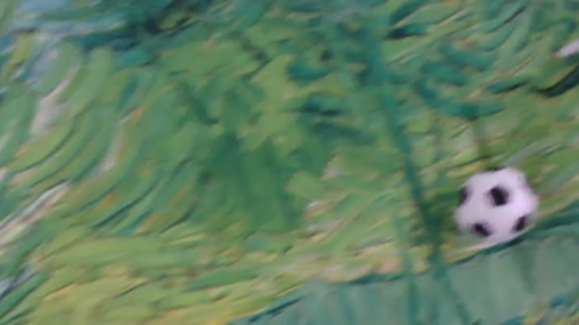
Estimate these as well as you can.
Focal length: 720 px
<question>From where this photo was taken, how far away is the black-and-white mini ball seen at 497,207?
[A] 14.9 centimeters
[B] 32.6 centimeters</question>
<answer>[B] 32.6 centimeters</answer>
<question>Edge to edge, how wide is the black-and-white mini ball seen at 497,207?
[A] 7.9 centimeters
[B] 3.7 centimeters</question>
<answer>[B] 3.7 centimeters</answer>
